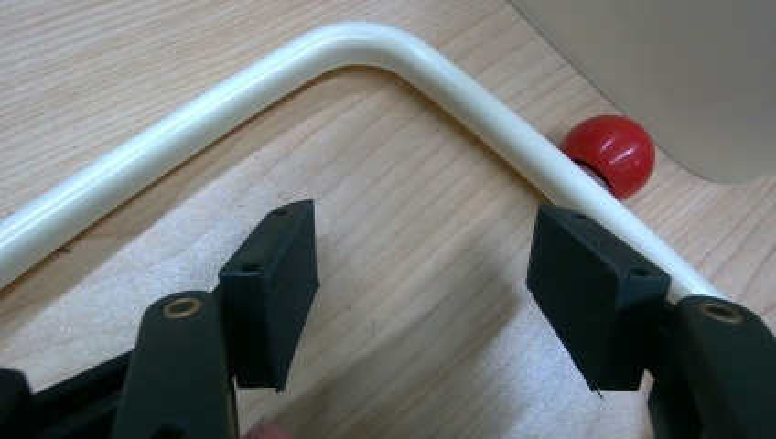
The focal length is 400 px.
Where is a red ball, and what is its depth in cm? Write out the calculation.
Location: (610, 154)
Edges: (582, 122), (647, 178)
Span in the image = √((647 − 582)² + (178 − 122)²) = 86 px
Actual span ≈ 2.3 cm
Distance from the camera = focal length × actual span / span in the image = 400 × 2.3 / 86 = 10.7 cm
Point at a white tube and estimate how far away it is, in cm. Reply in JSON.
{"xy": [366, 46], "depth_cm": 11.4}
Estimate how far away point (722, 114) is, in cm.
11.3
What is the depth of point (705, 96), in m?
0.114
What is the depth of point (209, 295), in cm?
6.5
